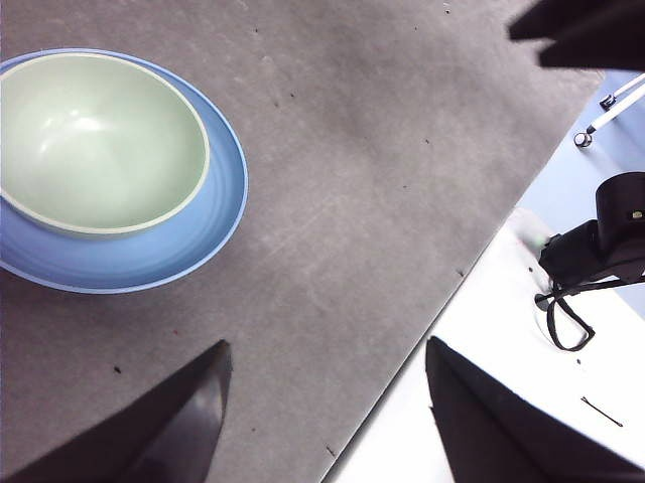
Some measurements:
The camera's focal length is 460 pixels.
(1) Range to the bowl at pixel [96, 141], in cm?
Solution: 31.9 cm
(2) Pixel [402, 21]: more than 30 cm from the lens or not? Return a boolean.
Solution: True
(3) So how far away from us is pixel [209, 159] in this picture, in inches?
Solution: 12.4 in
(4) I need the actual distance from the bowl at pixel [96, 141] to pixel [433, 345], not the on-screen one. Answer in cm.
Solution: 29.4 cm
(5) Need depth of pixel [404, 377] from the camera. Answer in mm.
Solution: 389 mm
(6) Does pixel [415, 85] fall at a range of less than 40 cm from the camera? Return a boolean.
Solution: False
